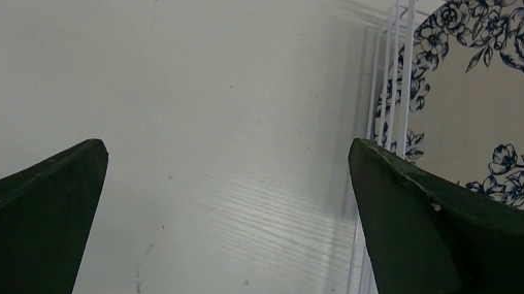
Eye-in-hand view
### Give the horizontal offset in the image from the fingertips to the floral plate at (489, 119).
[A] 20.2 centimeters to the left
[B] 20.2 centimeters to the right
[B] 20.2 centimeters to the right

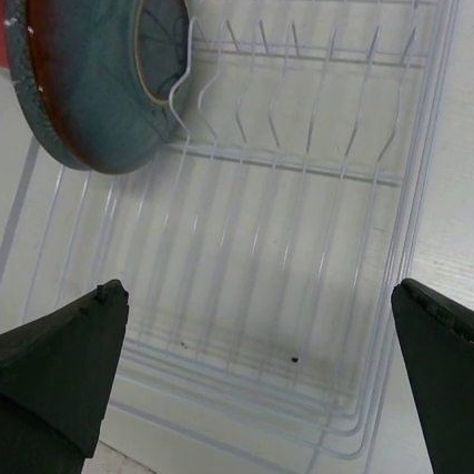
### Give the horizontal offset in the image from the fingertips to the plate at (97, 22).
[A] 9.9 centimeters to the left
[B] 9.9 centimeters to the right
[A] 9.9 centimeters to the left

